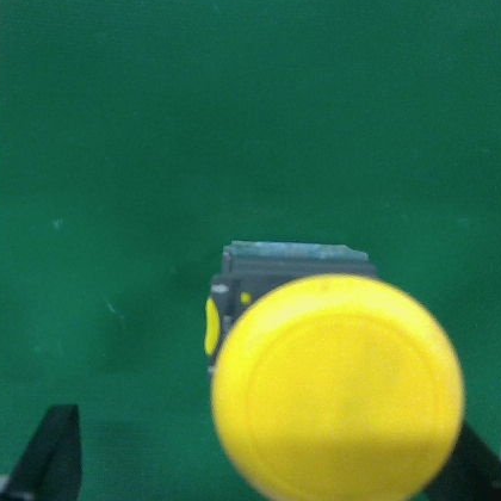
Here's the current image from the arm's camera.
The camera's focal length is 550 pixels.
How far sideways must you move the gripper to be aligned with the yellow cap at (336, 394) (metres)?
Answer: Right by 0.014 m
